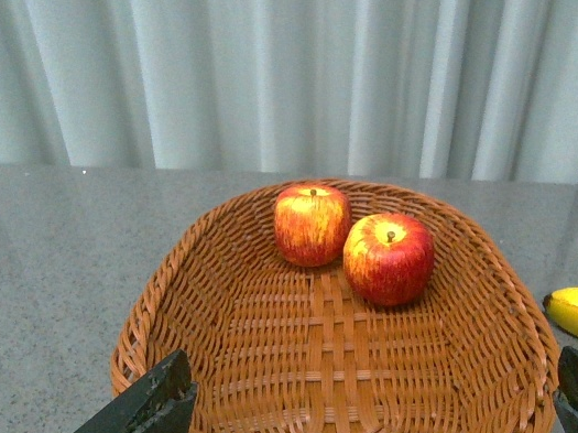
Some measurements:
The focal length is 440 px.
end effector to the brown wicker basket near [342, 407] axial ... 11 centimetres
